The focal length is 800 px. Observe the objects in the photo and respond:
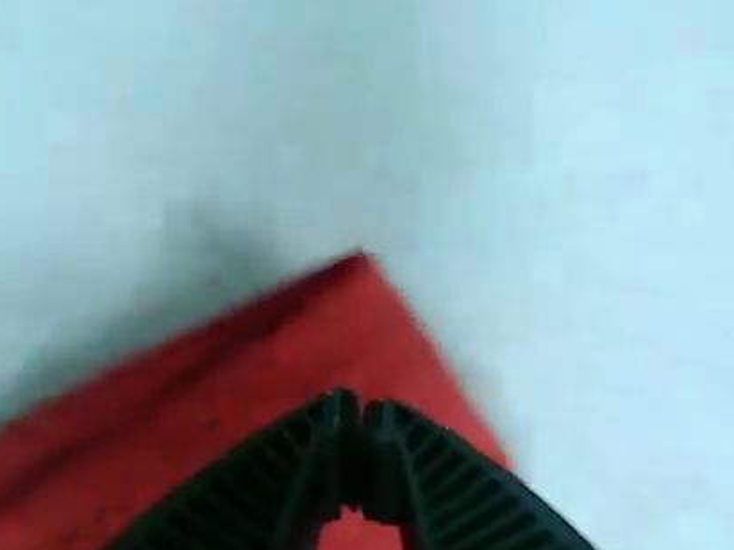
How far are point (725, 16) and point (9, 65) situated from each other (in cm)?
18.4

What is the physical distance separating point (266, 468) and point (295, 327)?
0.075 metres

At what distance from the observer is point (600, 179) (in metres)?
0.207

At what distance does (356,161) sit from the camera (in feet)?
0.656

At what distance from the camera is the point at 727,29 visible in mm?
220

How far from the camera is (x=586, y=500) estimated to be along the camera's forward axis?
191 mm

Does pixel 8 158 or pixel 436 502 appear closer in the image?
pixel 436 502

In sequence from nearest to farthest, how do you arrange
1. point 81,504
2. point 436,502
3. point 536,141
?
point 436,502
point 81,504
point 536,141

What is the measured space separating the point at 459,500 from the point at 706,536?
11.9 centimetres

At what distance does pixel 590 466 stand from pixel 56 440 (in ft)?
0.400

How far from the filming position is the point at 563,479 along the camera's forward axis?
191 mm

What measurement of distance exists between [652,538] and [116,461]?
0.126 meters

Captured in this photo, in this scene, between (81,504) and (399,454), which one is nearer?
(399,454)

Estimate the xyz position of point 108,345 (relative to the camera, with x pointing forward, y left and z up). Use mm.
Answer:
(185, 58, -16)

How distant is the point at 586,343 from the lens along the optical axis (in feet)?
0.650

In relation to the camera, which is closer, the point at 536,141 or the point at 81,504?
the point at 81,504

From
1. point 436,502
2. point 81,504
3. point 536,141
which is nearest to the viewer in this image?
point 436,502

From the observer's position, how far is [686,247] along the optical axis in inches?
8.12

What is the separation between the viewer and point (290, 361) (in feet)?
0.604

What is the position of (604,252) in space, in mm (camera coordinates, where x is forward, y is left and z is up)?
(203, -61, 6)

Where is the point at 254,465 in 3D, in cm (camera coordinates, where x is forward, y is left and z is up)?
(11.4, 1.6, -2.7)

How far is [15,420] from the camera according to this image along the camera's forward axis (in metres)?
0.179

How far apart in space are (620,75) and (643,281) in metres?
0.055
